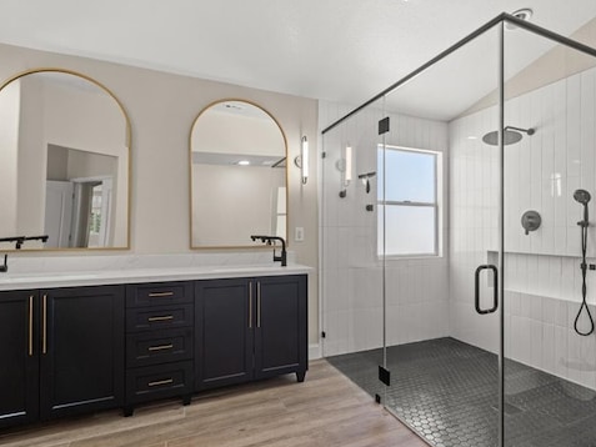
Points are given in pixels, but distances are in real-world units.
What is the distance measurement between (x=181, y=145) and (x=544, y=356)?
283 centimetres

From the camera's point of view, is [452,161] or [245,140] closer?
[452,161]

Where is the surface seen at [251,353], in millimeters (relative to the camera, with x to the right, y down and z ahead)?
(-316, 933, 2640)

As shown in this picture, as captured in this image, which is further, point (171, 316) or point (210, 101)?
point (210, 101)

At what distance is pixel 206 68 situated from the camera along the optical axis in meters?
2.93

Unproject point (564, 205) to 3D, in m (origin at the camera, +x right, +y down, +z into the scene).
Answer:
(1.46, -0.10, 1.83)

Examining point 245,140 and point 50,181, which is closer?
point 50,181

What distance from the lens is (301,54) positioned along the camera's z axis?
9.21 ft

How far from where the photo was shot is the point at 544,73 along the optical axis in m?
1.79

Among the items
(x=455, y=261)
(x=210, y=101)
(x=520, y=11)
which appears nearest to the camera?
(x=455, y=261)

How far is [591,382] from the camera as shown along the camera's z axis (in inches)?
71.8

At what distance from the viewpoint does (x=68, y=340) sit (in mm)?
2253

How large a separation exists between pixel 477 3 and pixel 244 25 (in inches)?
61.8

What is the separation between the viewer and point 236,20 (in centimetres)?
249

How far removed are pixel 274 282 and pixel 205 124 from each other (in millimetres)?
1408

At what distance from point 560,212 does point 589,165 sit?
34 cm

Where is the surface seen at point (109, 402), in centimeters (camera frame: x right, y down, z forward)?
(-111, 108, 232)

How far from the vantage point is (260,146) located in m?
3.17

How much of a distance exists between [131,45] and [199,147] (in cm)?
81

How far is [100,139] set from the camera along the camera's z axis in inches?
110

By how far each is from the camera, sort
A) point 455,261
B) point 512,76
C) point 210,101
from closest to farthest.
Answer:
1. point 512,76
2. point 455,261
3. point 210,101

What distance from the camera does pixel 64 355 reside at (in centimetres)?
224

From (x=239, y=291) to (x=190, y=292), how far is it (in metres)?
0.32
